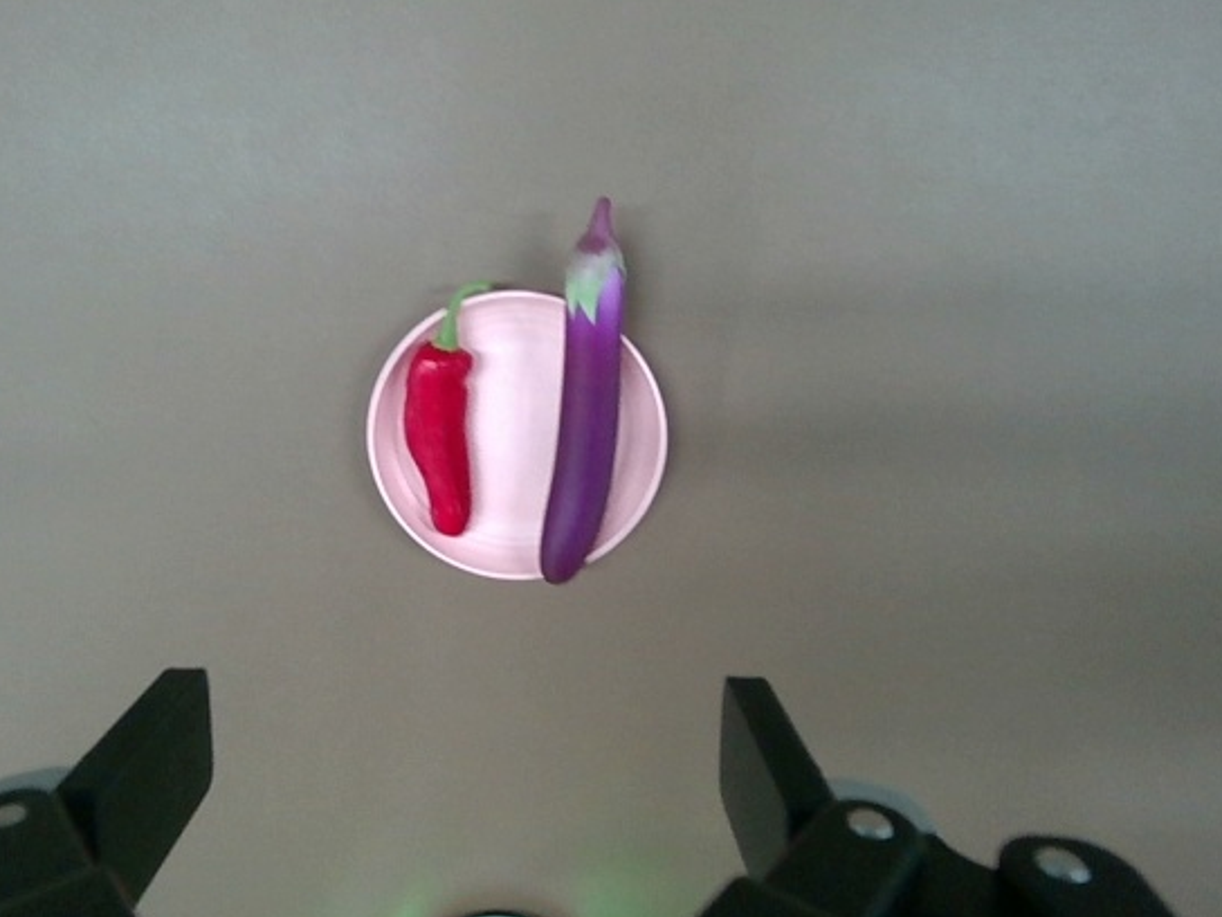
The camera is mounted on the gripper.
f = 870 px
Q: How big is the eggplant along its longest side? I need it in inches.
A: 9.7 inches
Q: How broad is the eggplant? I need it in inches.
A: 1.3 inches
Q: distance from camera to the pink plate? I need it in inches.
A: 23.1 inches
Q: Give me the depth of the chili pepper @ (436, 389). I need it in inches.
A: 21.9 inches
